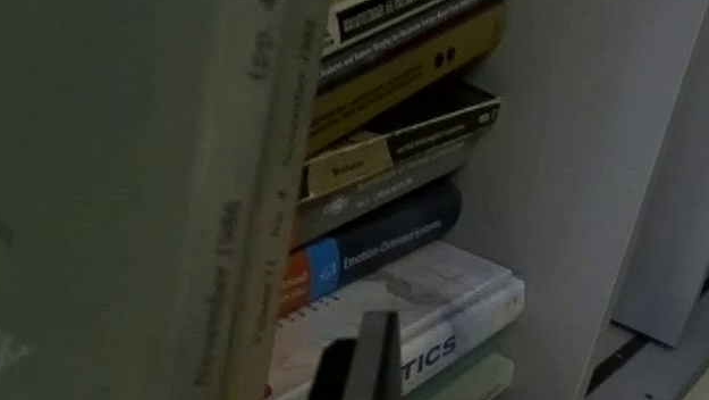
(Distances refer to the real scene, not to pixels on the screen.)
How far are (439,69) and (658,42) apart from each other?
14.0cm

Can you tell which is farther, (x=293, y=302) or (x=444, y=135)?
(x=444, y=135)

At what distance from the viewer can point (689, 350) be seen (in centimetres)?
84.6

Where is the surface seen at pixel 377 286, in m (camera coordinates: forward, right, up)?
(0.509, 0.016, -0.057)

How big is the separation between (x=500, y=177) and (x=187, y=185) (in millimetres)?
452

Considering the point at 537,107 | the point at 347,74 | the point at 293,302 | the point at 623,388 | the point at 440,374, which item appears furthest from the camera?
the point at 623,388

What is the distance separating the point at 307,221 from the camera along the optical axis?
44.3 cm

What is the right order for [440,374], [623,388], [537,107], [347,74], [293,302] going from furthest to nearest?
[623,388] > [537,107] > [440,374] > [293,302] > [347,74]

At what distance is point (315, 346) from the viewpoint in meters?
0.435

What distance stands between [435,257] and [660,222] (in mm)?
378

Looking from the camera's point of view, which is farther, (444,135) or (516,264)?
(516,264)

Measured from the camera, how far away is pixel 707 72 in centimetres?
77.1

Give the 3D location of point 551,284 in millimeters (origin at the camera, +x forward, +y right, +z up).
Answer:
(544, 142, -61)

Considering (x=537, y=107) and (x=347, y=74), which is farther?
(x=537, y=107)

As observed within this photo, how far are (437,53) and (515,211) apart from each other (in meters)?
0.137

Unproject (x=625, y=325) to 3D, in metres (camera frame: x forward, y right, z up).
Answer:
(0.859, 0.313, -0.145)

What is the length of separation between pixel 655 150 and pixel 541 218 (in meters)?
0.095

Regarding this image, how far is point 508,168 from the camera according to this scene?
55.4cm

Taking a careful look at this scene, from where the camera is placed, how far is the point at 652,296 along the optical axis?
83.2 cm

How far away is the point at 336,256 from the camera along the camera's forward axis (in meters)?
0.480

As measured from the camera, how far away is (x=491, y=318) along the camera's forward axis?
52.3 centimetres

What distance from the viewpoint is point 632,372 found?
0.764 m

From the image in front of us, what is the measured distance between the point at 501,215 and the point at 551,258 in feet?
0.162
